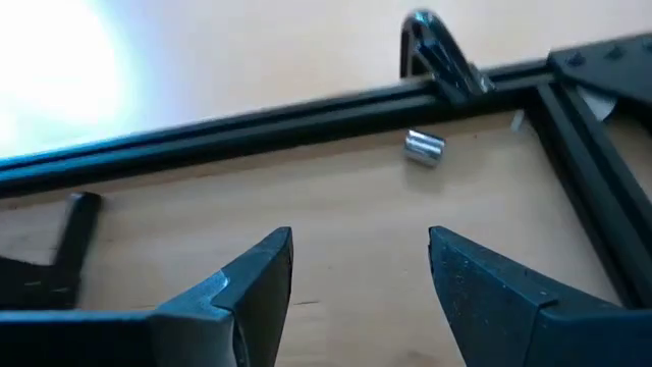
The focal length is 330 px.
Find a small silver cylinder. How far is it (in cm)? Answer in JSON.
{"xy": [425, 145], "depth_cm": 18.8}
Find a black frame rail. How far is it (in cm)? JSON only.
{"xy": [307, 106], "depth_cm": 20.8}
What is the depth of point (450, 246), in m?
0.09
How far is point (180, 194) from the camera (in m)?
0.21
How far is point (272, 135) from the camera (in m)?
0.21
